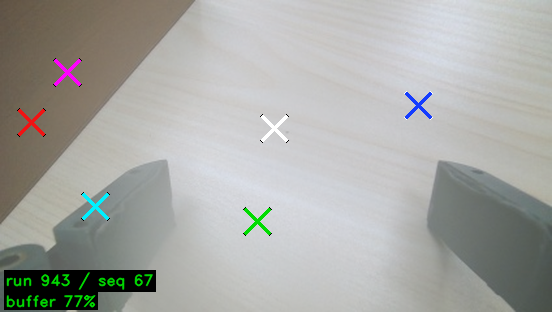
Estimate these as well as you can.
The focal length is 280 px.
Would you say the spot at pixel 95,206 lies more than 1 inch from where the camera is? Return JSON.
{"answer": true}
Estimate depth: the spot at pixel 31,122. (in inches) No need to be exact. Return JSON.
{"answer_in": 4}
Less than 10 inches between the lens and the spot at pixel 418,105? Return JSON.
{"answer": true}
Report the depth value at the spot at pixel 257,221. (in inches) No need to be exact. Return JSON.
{"answer_in": 4}
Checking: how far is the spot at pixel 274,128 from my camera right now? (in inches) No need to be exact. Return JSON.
{"answer_in": 5}
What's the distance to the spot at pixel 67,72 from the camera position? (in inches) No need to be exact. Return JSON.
{"answer_in": 4}
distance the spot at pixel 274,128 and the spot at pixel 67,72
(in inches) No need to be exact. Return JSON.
{"answer_in": 3}
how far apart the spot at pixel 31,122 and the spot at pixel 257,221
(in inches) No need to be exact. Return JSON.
{"answer_in": 3}
